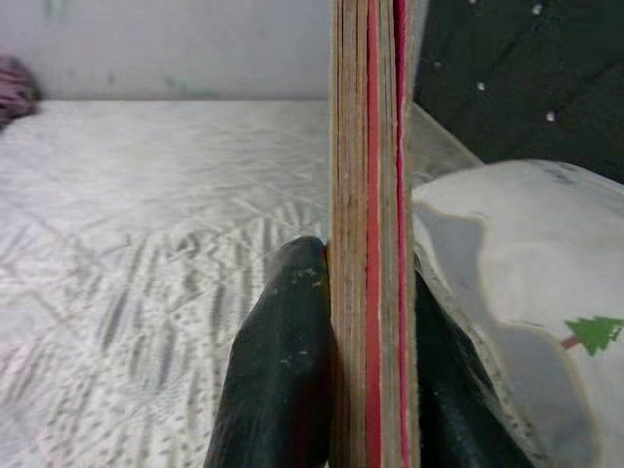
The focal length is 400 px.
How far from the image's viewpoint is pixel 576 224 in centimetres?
49.4

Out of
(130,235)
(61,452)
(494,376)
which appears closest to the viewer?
(61,452)

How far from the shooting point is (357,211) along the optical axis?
71 millimetres

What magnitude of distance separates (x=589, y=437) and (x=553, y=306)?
13.0 cm

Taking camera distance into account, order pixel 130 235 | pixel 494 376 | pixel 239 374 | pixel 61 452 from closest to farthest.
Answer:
pixel 239 374
pixel 61 452
pixel 494 376
pixel 130 235

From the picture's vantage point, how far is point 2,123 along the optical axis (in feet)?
3.52

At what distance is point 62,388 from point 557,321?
56.2cm

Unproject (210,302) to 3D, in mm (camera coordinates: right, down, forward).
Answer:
(-154, 100, 577)

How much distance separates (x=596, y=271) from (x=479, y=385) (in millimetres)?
468

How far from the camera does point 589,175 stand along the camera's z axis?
0.60 metres

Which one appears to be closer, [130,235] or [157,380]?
[157,380]

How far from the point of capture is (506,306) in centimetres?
47.1

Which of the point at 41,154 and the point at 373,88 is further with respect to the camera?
the point at 41,154

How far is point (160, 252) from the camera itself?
2.191 feet

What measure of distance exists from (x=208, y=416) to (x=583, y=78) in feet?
2.66

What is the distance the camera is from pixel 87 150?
0.98 meters

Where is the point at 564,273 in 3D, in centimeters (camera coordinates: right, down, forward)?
(28.2, 4.5, 44.9)

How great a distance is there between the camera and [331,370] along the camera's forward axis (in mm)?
64

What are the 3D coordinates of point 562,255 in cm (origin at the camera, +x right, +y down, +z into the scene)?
(29.0, 2.6, 46.6)

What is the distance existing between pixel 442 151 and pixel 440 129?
0.521ft

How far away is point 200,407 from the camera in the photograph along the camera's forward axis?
447 mm

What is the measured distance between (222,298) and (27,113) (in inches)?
39.84

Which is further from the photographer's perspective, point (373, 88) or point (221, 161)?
point (221, 161)
